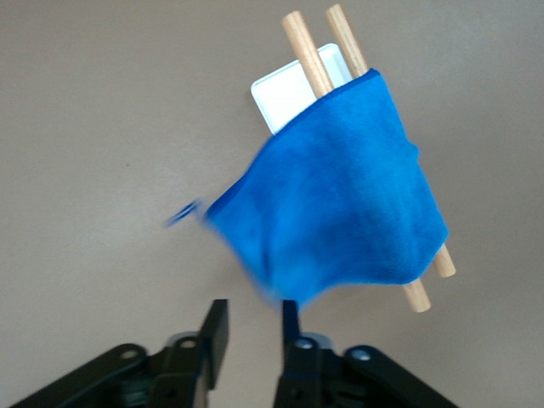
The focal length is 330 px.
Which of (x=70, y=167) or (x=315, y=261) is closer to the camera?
(x=315, y=261)

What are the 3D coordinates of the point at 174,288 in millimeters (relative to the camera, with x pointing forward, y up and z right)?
(379, -93, -115)

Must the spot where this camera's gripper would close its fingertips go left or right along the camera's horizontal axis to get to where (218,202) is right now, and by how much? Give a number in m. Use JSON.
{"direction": "left", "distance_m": 0.027}

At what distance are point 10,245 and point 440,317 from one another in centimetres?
50.7

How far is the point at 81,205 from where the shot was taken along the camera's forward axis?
36.7 centimetres

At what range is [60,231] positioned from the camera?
1.207ft

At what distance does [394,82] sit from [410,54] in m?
0.035

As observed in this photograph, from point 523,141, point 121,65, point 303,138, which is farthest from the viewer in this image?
point 523,141

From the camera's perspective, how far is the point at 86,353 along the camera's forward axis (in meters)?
0.380

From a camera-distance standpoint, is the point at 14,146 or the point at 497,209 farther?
the point at 497,209

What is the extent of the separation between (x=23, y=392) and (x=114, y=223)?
225mm

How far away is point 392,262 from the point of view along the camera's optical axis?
0.236 meters

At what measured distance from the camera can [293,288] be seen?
22.3cm

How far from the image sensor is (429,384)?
0.402 m

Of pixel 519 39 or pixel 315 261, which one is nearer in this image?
pixel 315 261

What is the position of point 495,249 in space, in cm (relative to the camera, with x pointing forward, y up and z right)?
(39.1, -5.0, 26.5)

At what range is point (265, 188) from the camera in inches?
8.58

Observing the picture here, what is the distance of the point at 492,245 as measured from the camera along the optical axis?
0.391 meters

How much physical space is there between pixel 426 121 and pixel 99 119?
1.202 ft

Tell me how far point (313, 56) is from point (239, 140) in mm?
156

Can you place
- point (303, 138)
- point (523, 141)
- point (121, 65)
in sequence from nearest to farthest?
point (303, 138), point (121, 65), point (523, 141)

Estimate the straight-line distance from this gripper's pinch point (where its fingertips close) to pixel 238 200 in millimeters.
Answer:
86

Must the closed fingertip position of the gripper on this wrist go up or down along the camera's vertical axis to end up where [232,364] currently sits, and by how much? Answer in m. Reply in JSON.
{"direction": "down", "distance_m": 0.123}

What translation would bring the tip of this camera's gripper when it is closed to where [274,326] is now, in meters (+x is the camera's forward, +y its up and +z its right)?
(0.223, -0.078, 0.011)

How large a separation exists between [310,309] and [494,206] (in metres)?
0.250

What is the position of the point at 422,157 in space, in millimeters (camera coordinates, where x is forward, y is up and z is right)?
(379, 58, 170)

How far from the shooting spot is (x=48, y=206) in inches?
14.39
